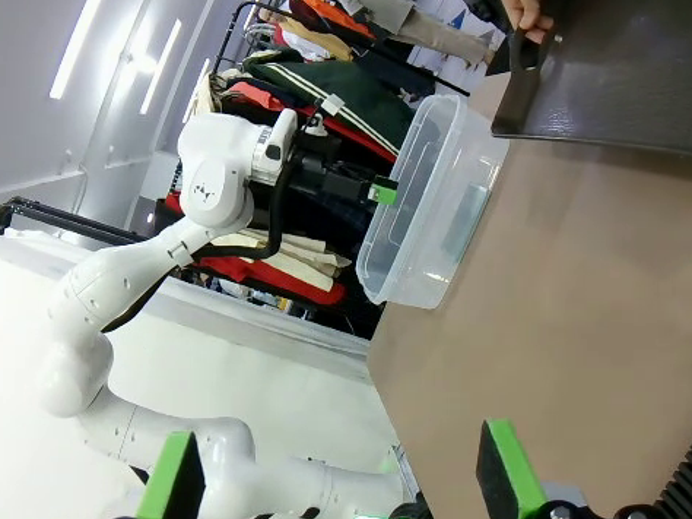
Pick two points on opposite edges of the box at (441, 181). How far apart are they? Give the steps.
Physical size ≈ 29.2 cm
Opposite edges: (392, 302), (471, 110)
Size in pixels = √((471 − 392)² + (302 − 110)²) = 208 px
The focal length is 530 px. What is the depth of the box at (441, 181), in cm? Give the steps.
Depth = focal length × physical size ÷ size in pixels = 530 × 29.2 ÷ 208 = 74.4 cm
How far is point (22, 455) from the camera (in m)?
2.021
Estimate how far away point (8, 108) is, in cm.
235.0
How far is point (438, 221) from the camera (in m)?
0.719
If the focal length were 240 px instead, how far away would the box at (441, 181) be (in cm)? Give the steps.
Depth = focal length × physical size ÷ size in pixels = 240 × 29.2 ÷ 208 = 33.7 cm
